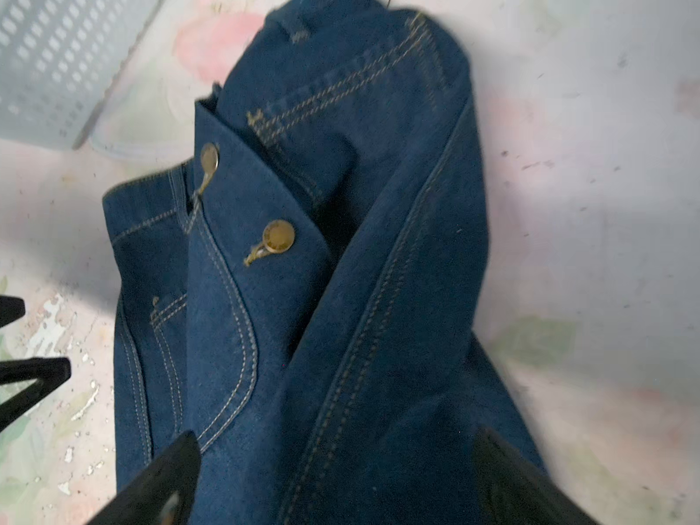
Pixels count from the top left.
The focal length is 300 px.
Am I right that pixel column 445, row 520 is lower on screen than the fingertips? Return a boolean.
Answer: true
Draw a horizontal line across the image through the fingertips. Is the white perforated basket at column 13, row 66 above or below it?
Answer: above
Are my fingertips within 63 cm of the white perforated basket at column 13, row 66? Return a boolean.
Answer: true
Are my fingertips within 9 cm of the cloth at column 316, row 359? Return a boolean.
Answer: true
